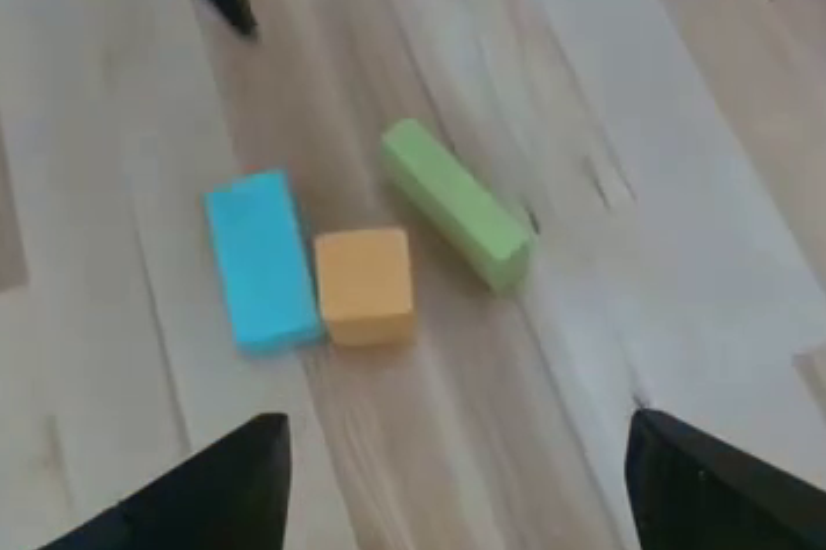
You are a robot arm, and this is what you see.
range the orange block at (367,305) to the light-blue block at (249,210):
6.1 cm
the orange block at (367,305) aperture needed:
2.9 cm
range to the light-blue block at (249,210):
25.9 cm
